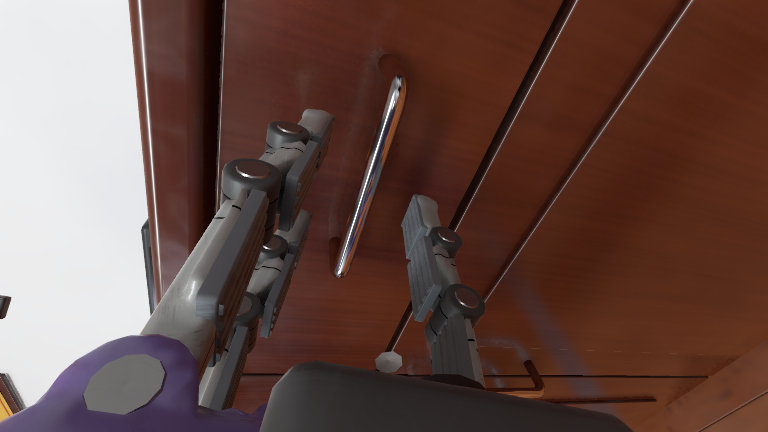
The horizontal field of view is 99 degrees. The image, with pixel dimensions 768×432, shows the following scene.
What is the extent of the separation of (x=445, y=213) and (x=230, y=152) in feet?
0.465

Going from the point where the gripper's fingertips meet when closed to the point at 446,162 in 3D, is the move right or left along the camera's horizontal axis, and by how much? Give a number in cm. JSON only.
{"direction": "right", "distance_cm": 5.0}

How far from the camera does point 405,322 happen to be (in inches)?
11.84

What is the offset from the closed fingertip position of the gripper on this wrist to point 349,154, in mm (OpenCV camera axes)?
(-10, -37, 40)

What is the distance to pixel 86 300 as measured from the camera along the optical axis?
0.817 metres

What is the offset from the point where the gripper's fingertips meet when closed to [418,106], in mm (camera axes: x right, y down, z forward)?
(30, -63, 30)

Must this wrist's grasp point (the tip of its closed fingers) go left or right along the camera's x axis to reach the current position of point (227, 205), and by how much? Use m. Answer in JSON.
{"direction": "left", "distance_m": 0.028}

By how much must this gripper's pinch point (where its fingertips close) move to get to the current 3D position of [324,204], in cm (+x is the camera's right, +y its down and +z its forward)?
(-2.8, -0.9, 5.7)

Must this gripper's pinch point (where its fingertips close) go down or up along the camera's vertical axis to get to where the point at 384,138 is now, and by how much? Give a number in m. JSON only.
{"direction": "up", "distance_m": 0.036}

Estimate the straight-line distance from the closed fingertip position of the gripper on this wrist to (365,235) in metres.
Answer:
0.078

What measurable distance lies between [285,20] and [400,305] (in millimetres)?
221

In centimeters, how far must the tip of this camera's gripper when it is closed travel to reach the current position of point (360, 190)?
1.8

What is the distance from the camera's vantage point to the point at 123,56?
540mm

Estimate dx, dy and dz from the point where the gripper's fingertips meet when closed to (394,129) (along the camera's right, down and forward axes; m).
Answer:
(0.015, -0.040, -0.006)

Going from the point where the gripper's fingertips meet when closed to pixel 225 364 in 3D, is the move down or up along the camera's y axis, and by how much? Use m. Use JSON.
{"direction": "down", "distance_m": 0.043}

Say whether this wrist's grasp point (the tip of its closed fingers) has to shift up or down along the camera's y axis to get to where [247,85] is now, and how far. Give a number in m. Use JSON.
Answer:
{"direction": "up", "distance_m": 0.066}

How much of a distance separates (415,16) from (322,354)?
10.96 inches

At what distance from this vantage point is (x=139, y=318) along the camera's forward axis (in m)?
0.881

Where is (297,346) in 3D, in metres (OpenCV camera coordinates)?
(-0.077, 0.116, 0.292)

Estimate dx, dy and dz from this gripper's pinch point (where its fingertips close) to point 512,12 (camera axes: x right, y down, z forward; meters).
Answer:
(0.074, -0.103, 0.010)
